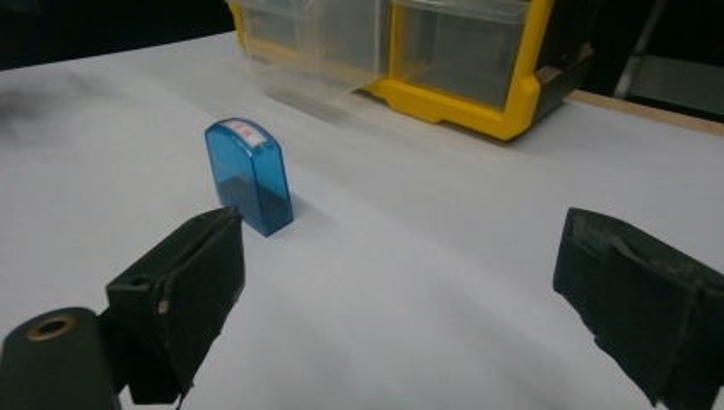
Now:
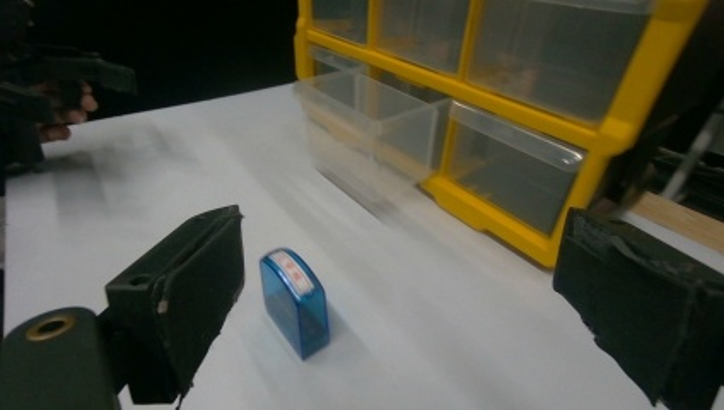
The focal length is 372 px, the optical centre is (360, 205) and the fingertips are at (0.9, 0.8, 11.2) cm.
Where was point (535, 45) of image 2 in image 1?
out of view
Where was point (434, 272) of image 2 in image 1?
[396, 157]
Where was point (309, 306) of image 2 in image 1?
[264, 166]
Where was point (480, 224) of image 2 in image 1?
[436, 115]
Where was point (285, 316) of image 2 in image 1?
[243, 197]
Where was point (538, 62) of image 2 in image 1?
out of view
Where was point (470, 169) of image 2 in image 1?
[419, 72]
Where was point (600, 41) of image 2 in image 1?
out of view
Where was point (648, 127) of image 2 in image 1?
out of view
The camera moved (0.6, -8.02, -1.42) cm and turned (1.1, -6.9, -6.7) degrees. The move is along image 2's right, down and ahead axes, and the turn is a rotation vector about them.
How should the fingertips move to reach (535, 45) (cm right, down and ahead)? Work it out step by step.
In image 1: out of view, so can't triangulate
Estimated depth ≈ 25.5 cm
Right of the camera ≈ 12.1 cm
Down from the camera ≈ -11.1 cm
From the fingertips = (right, down, depth) − fingertips = (12.1, -11.1, 25.5) − (0.9, 0.8, 11.2) = (11.2, -11.9, 14.3) cm
Between the fingers? no
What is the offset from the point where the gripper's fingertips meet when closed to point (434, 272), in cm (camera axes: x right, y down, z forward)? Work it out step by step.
In image 1: (396, 157)
Lens distortion: small
With the camera's turn undone = (396, 157) rotated by (-1.1, 6.9, 6.7) degrees = (447, 171)
Shift in y = 171 − 272 = -101 px
Pixels from centre = 171 − 205 = -34 px
Depth = (focal length × move down − pixels from centre × move ahead) ÷ shift = (372 × (-8.02) − (-34) × (-1.42)) ÷ (-101) = (-2983.44 − 48.28) ÷ (-101) = -3031.72 ÷ (-101) = 30.0 cm
Right of the camera = (x − centre x) × depth ÷ focal length = (434 − 360) × 30.0 ÷ 372 = 6.0 cm
Down from the camera = (y − centre y) × depth ÷ focal length = (272 − 205) × 30.0 ÷ 372 = 5.4 cm
From the fingertips = (right, down, depth) − fingertips = (6.0, 5.4, 30.0) − (0.9, 0.8, 11.2) = (5.1, 4.6, 18.8) cm
Between the fingers? no
